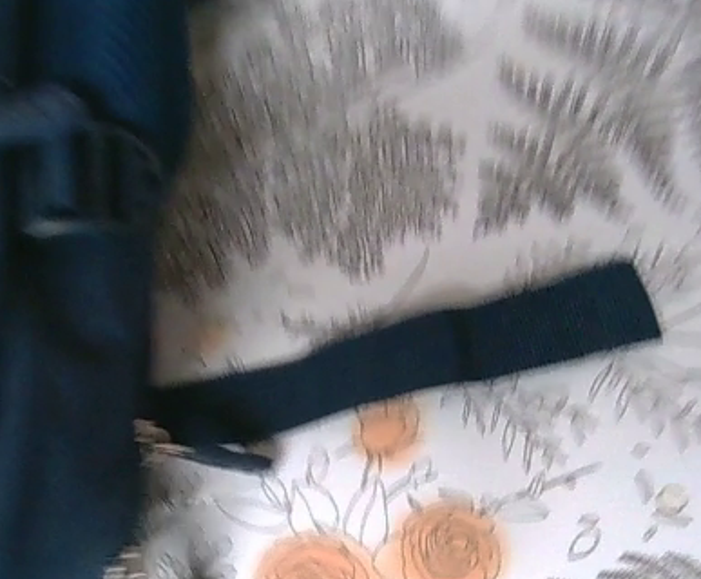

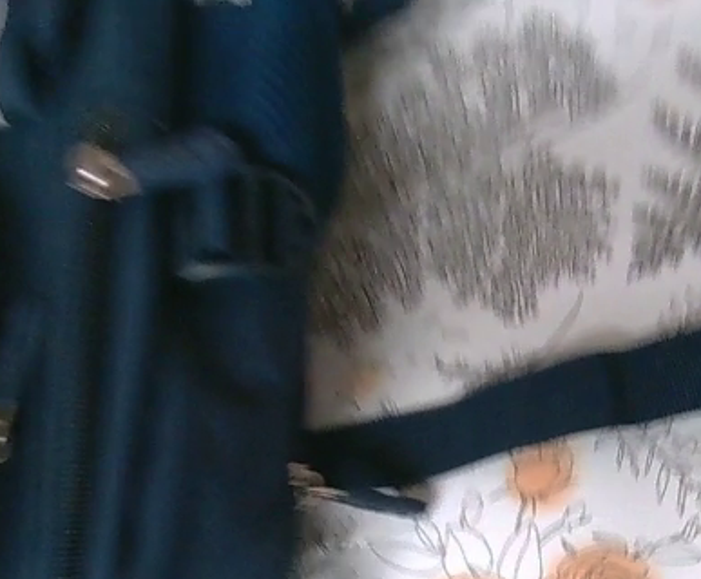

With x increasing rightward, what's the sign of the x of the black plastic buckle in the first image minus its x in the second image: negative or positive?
negative
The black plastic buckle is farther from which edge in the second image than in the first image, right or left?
left
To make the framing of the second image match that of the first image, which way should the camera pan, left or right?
right
